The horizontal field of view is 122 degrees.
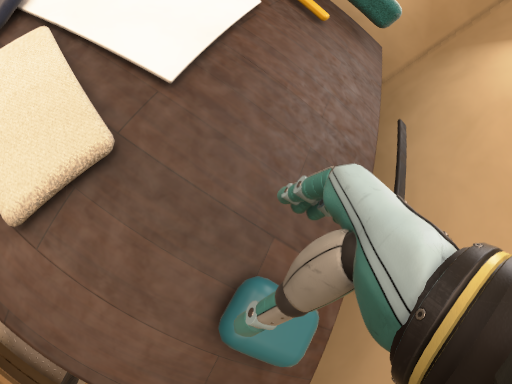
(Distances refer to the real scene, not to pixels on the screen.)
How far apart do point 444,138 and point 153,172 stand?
4.349 ft

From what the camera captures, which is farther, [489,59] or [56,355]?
[489,59]

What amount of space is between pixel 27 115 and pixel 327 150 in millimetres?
694

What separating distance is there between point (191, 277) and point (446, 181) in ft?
3.612

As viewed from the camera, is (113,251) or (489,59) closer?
(113,251)

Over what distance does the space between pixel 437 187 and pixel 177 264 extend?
43.51 inches

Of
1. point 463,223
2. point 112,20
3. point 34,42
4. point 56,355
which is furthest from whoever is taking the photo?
point 463,223

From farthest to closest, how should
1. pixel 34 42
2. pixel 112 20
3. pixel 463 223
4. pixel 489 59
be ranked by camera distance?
pixel 489 59 > pixel 463 223 > pixel 112 20 > pixel 34 42

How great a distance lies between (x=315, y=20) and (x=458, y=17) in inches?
57.33

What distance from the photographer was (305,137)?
60.5 centimetres

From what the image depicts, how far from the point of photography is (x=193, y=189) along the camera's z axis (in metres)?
0.435

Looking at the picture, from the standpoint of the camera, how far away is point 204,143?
471mm

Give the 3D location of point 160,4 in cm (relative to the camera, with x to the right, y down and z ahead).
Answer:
(-26.7, -52.4, 49.4)

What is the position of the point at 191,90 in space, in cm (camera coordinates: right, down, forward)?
(-14.3, -22.6, 49.1)

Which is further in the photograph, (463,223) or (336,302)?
(463,223)

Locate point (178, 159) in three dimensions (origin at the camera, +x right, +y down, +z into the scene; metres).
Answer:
(-0.146, -0.061, 0.437)

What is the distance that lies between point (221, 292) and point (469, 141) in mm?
1220

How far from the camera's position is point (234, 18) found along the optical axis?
59.9 cm

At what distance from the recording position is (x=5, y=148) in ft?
0.793

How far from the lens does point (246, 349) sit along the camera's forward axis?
1.074 ft

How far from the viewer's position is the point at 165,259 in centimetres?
37.8

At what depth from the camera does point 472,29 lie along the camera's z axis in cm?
97.9

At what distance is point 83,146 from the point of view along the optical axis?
1.033ft
